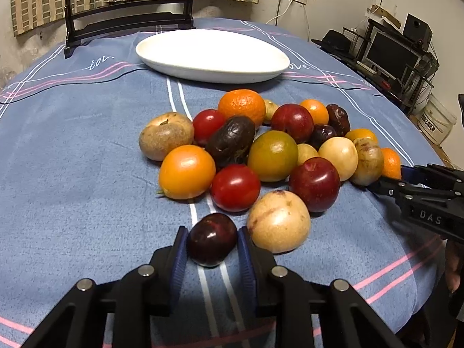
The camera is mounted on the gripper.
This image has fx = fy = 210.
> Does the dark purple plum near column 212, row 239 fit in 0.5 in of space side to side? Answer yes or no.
No.
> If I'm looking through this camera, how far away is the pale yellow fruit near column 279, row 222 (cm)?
11.0 cm from the camera.
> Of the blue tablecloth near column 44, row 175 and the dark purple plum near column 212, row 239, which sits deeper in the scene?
the blue tablecloth
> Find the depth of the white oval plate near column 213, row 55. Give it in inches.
About 12.8 in from the camera.
